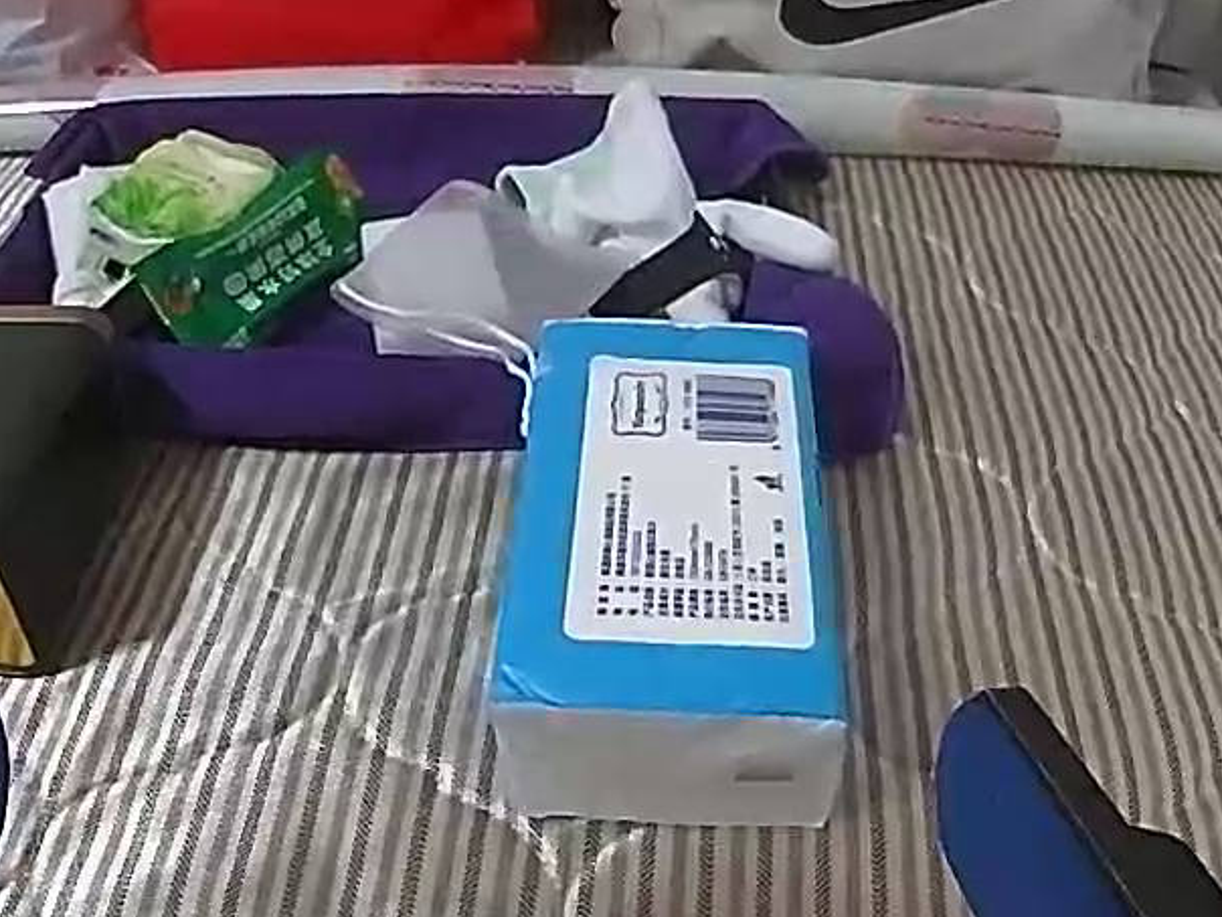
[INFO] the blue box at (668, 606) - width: 8.9 cm
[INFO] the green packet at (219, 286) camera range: 47.6 cm
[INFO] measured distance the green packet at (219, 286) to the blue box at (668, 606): 23.9 cm
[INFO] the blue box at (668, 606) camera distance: 31.2 cm
